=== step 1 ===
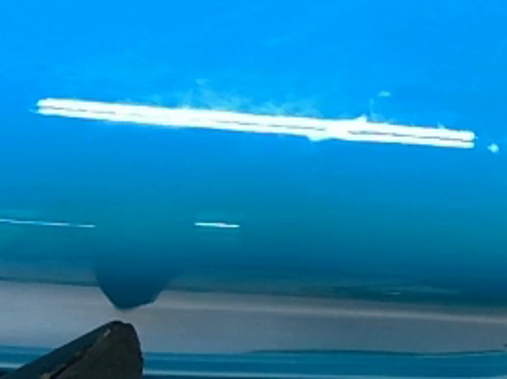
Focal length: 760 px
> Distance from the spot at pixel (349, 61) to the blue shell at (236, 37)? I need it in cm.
Approximately 1.8 cm
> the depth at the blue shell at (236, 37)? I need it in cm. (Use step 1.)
Approximately 12.4 cm
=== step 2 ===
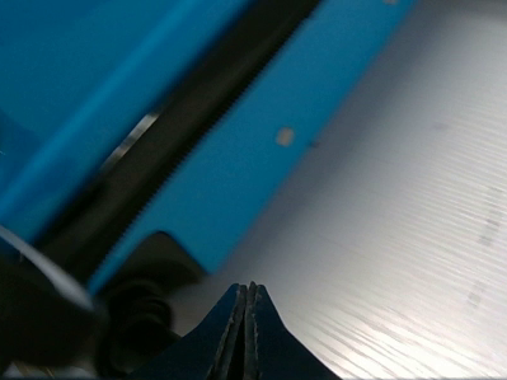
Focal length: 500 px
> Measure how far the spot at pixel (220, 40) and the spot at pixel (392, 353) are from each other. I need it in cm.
Approximately 15.2 cm
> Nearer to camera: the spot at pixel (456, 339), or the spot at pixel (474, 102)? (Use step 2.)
The spot at pixel (456, 339)
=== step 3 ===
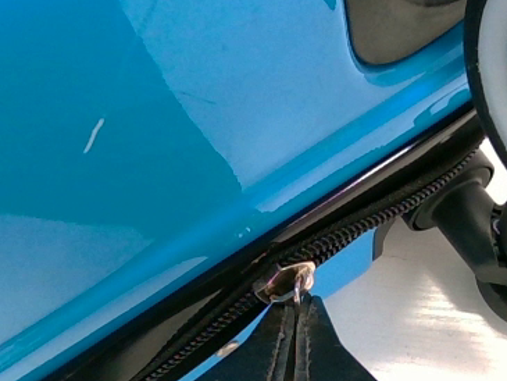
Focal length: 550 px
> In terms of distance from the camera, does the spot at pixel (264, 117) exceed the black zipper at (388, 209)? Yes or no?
No
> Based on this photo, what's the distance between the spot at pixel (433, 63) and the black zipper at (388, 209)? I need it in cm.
Approximately 4.0 cm
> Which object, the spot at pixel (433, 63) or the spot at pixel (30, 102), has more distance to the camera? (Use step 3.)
The spot at pixel (433, 63)
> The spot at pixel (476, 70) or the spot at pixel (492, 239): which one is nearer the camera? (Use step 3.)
The spot at pixel (476, 70)
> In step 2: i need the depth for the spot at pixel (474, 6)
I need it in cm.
Approximately 31.6 cm
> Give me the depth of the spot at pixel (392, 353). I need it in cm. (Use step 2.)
Approximately 22.0 cm
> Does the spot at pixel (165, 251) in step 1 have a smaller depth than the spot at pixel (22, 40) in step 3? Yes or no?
No
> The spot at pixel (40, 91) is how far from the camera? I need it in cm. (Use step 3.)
Approximately 9.4 cm
